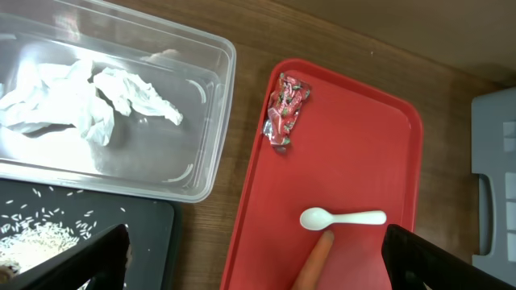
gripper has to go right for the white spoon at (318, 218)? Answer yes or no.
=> Yes.
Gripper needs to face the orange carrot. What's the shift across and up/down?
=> Right by 7.9 centimeters and down by 24.4 centimeters.
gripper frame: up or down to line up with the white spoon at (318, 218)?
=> Down.
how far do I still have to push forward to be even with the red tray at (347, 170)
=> 29.7 centimeters.
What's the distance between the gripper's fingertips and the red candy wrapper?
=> 33.0 centimeters.
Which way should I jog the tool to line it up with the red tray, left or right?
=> Right.
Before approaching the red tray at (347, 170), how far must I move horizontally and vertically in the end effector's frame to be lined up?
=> Right by 14.6 centimeters and down by 15.4 centimeters.
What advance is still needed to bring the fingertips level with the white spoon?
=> 22.9 centimeters.
